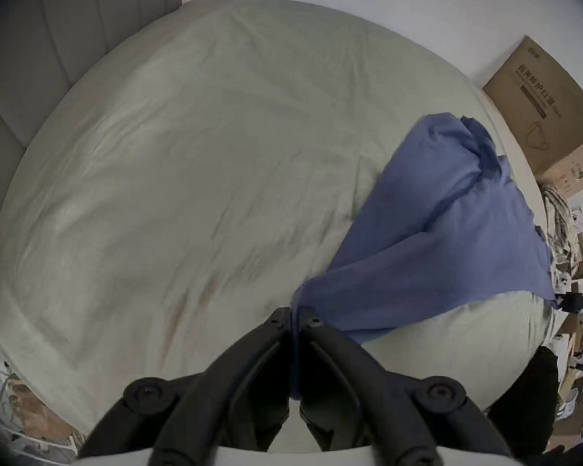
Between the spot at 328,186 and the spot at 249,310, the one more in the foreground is the spot at 249,310.
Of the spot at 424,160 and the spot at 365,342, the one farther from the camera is the spot at 424,160.
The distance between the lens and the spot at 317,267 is 6.5 in.
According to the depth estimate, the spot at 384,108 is 10.1 in from the camera.
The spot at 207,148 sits 7.2 in from the camera.
